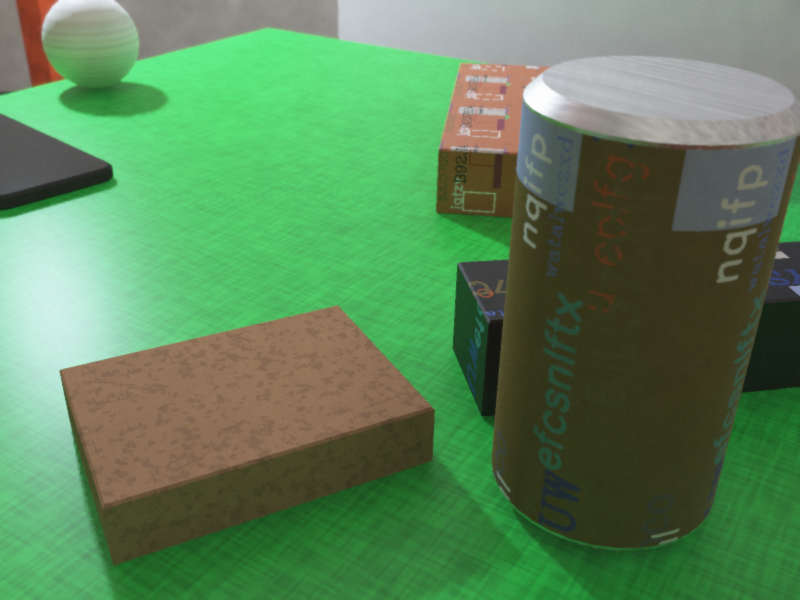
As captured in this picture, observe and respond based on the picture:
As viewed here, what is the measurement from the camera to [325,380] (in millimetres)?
272

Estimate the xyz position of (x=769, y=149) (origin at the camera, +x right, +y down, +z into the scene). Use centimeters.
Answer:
(7.8, -3.2, 18.3)

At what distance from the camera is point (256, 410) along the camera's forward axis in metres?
0.257

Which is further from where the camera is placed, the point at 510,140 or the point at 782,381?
the point at 510,140

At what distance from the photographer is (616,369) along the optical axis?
20.7 centimetres

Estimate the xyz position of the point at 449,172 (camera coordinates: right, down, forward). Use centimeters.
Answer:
(2.5, -6.4, 43.3)

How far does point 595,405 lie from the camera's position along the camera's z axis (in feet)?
0.700

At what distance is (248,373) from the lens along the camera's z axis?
0.900 ft

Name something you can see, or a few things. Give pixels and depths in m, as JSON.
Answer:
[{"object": "can", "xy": [635, 290], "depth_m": 0.196}]

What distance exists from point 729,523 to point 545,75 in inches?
5.47

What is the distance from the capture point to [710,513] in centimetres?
25.2

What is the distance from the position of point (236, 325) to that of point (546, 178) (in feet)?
0.583

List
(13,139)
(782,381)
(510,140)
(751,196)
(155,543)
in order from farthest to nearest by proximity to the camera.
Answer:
(13,139) > (510,140) > (782,381) > (155,543) > (751,196)

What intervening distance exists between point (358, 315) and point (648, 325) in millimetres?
169

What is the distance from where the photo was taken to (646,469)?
0.220m

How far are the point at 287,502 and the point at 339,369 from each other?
4.8cm

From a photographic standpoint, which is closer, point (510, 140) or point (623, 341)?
point (623, 341)

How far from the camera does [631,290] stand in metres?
0.196
